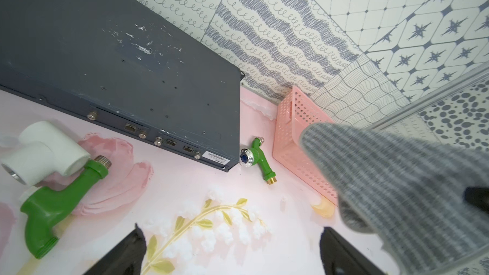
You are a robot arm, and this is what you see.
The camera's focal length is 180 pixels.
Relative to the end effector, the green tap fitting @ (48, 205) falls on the left.
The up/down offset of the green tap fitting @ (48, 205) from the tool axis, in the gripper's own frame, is 6.2cm down.
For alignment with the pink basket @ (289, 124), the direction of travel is right.
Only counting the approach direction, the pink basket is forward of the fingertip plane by 37.9cm.
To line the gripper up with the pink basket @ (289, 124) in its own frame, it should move 14.8cm right and 10.7cm down.
